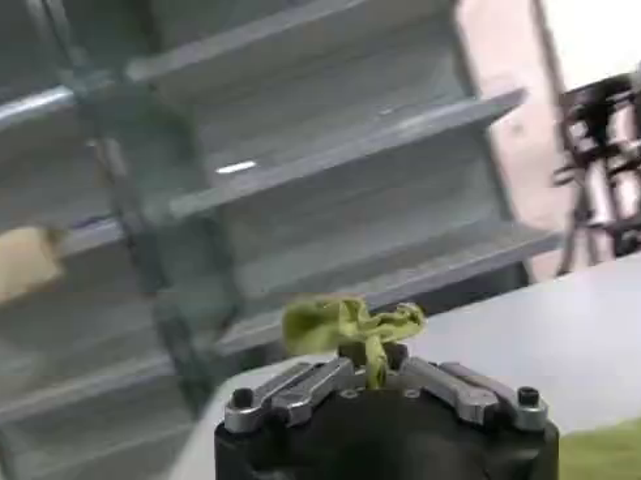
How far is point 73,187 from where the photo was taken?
1392 millimetres

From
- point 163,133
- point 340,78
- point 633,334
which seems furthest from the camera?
point 340,78

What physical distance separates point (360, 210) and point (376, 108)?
1.072ft

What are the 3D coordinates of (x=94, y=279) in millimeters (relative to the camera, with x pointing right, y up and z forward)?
(-726, -129, 1422)

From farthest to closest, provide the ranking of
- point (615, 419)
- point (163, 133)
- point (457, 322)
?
point (163, 133) > point (457, 322) > point (615, 419)

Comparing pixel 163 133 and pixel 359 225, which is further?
pixel 359 225

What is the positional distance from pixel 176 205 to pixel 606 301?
89.9cm

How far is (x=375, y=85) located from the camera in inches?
53.25

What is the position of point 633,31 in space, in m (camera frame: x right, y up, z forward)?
(1.181, 0.785, 1.551)

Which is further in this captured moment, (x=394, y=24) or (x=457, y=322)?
(x=394, y=24)

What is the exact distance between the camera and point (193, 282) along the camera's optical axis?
1096 millimetres

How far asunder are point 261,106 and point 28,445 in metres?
1.35

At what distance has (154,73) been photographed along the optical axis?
103.8cm

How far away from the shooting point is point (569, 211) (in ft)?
4.38

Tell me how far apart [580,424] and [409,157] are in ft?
3.61

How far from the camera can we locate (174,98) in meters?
1.26

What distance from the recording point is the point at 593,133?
1.13 meters

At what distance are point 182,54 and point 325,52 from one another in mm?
456

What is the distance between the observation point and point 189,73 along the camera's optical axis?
110.0 cm

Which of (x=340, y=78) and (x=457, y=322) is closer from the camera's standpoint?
(x=457, y=322)

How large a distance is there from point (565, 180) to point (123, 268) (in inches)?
55.85

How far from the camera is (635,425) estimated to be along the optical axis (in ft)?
0.99

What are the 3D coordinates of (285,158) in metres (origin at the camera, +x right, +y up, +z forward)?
(-0.110, 0.260, 1.383)
